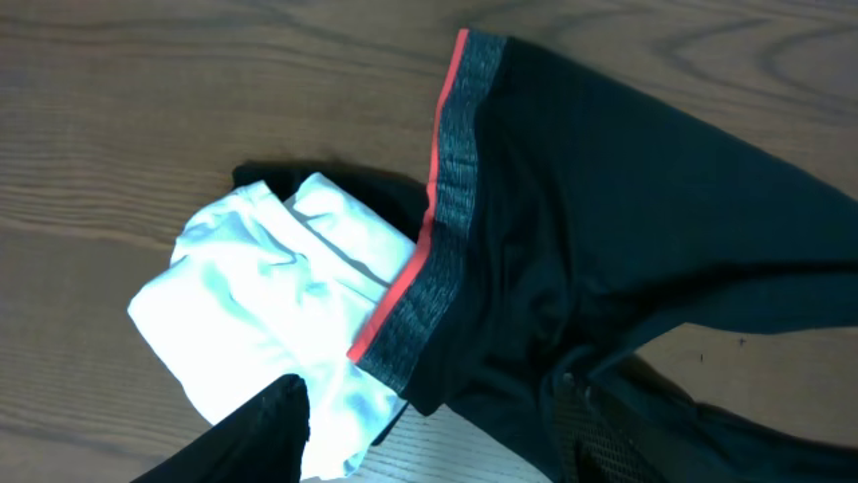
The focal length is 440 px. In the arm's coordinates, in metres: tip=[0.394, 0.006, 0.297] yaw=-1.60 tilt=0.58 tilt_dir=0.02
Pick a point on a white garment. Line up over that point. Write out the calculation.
White garment: pixel (258, 307)
Going straight down, the gripper lands at: (440, 326)
Gap right in the picture ≈ -0.137 m
Gap up in the picture ≈ 0.013 m
Picture right, in the arm's axes = (cos(yaw), sin(yaw)) = (cos(-1.60), sin(-1.60)) = (-0.029, -1.000)
Picture up, in the arm's axes = (-sin(yaw), cos(yaw)) = (1.000, -0.029)
Move = gap right · picture right + gap up · picture up = -0.137 · (-0.029, -1.000) + 0.013 · (1.000, -0.029) = (0.017, 0.137) m
Goal = tip + move = (0.394, 0.006) + (0.017, 0.137) = (0.411, 0.143) m
Distance to move = √(0.017² + 0.137²) = 0.138 m
Already lined up (within 0.02 m)? 0.138 ≥ 0.02, so no
